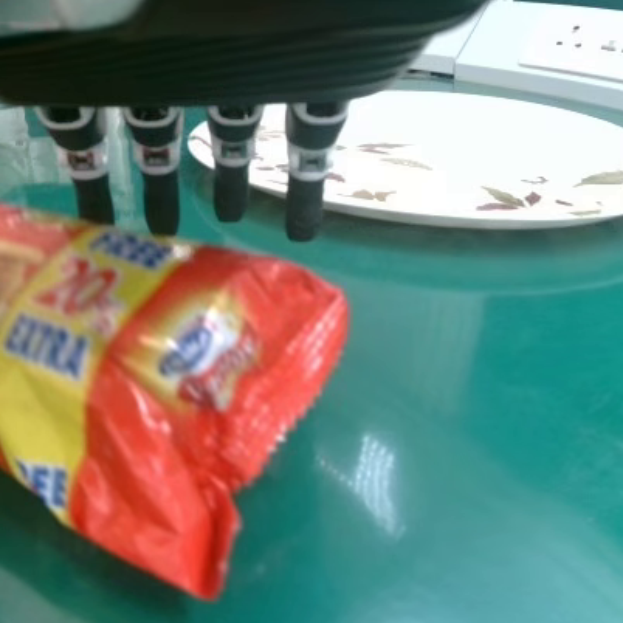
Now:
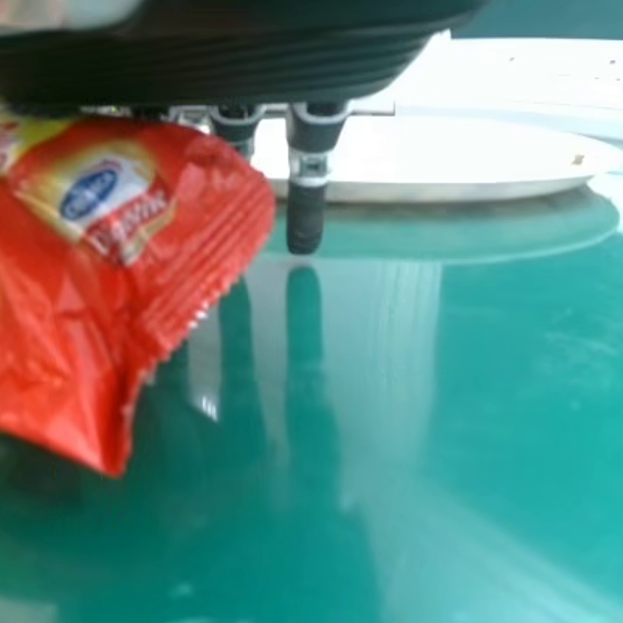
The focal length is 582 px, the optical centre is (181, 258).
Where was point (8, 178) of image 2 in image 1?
[113, 348]
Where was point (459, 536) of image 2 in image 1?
out of view
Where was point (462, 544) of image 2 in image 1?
out of view
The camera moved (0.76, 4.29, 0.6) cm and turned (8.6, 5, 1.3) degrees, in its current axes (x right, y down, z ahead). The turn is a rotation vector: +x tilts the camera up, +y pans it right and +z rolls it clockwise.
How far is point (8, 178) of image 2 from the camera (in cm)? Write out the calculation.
Match in image 1: (113, 348)
Lens distortion: small
With the camera's turn undone = (113, 348) rotated by (-8.6, -5, -1.3) degrees = (61, 445)
Disparity in y = 445 - 178 = 267 px
Pixels from centre = 445 - 258 = 187 px
Depth = (focal length * move down - pixels from centre * move ahead) / disparity = (582 * 4.29 - 187 * 0.6) / 267 = (2496.78 - 112.2) / 267 = 2384.58 / 267 = 8.9 cm
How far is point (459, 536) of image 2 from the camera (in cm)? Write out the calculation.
Match in image 1: out of view, so can't triangulate
Depth by eye ~ 7.2 cm
